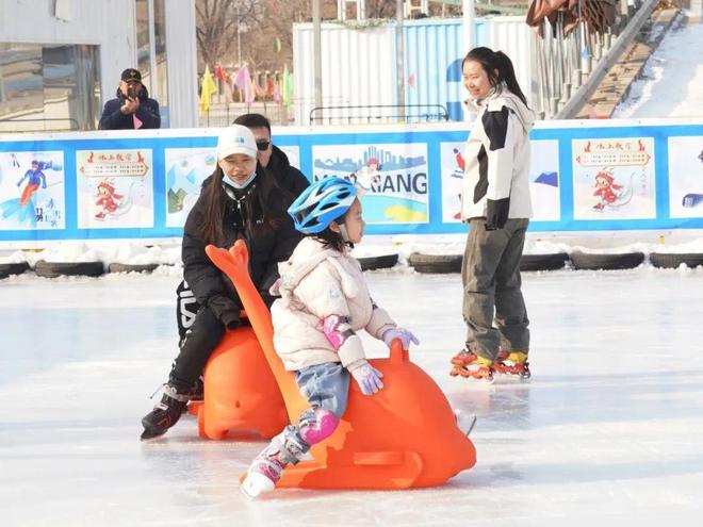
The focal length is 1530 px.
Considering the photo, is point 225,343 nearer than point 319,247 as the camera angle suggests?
No

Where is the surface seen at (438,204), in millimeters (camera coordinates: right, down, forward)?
(699, -471, 12336)

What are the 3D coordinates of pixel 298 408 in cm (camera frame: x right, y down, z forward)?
(-17, 46, 486)

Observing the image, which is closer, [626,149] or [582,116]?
[626,149]

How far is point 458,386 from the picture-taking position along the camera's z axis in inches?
267

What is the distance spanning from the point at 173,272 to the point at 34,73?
7795 mm

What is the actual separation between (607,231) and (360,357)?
306 inches

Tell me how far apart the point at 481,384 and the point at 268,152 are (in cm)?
150

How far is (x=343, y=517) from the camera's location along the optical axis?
4402 millimetres

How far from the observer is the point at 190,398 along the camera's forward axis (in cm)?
577

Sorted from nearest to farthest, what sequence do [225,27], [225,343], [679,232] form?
[225,343] < [679,232] < [225,27]

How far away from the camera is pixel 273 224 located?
19.2ft

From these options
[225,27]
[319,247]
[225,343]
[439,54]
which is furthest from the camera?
[225,27]

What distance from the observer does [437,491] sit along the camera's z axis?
470 centimetres

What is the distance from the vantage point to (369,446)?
4727 mm

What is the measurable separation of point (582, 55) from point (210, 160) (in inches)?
399

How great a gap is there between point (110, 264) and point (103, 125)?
1.32 metres

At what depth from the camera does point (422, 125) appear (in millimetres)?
12508

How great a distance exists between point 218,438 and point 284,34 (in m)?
52.3

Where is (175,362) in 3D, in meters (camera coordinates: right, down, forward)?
(-0.66, 0.37, 5.77)

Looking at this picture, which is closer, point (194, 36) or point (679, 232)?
point (679, 232)

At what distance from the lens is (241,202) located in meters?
5.83

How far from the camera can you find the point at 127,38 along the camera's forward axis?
835 inches
